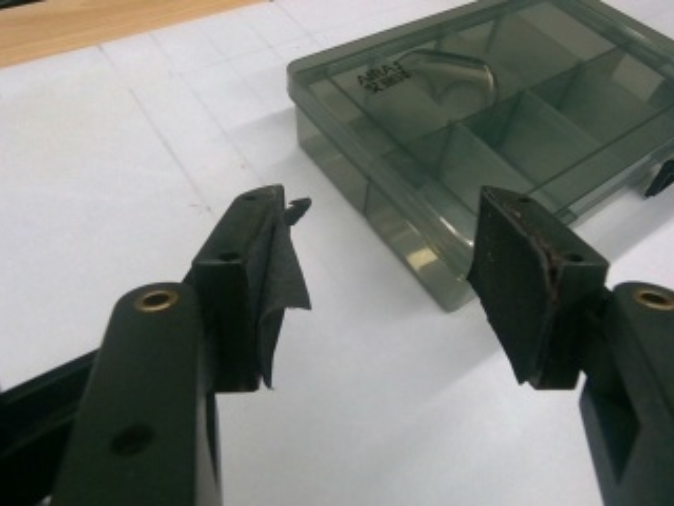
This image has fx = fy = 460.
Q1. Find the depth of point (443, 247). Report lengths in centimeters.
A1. About 17.0 centimeters

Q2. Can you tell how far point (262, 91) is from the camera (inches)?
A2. About 10.8 inches

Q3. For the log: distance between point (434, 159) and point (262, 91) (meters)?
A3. About 0.130 meters

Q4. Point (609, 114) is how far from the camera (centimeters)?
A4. About 23.5 centimeters

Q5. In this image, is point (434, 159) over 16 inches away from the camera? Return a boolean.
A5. False

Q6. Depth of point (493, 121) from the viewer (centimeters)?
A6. About 22.1 centimeters

